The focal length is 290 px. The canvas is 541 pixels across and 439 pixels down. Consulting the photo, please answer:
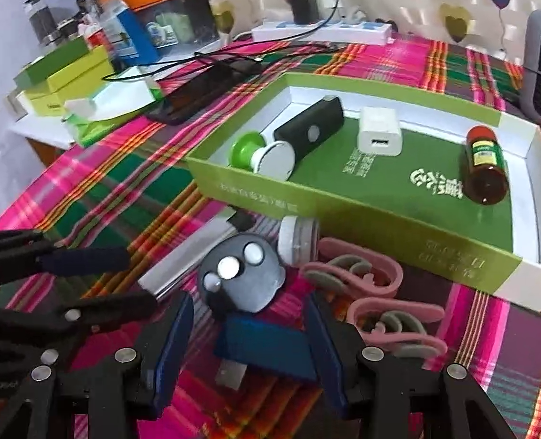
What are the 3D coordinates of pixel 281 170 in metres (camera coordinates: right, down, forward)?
(0.007, -0.032, 0.191)

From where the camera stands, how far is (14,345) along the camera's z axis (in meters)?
0.077

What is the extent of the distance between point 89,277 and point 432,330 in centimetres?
21.6

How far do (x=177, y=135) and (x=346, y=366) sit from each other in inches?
10.68

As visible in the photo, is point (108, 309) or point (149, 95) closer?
point (108, 309)

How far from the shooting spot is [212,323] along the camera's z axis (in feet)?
0.470

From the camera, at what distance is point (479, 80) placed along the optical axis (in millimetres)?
282

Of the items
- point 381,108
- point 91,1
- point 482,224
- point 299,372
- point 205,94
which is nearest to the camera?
point 299,372

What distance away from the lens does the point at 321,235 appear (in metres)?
0.167

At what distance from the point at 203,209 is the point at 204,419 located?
0.447 ft

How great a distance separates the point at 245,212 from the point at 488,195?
0.161 metres

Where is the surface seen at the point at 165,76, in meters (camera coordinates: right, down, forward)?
(-0.175, -0.248, 0.441)

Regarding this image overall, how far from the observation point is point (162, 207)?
8.31 inches

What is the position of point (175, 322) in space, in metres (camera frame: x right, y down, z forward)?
(-0.031, 0.034, 0.090)

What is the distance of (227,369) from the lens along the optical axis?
0.117 metres

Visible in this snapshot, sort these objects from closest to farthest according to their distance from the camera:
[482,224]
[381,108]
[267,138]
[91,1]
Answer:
1. [482,224]
2. [381,108]
3. [267,138]
4. [91,1]

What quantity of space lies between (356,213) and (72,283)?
0.195 metres

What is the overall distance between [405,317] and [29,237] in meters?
0.222

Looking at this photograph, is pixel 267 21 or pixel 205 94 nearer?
pixel 205 94

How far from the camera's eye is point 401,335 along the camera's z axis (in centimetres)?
10.7

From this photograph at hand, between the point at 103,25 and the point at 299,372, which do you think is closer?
the point at 299,372

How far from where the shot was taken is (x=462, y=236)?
11.0 cm

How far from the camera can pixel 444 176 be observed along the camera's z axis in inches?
7.10
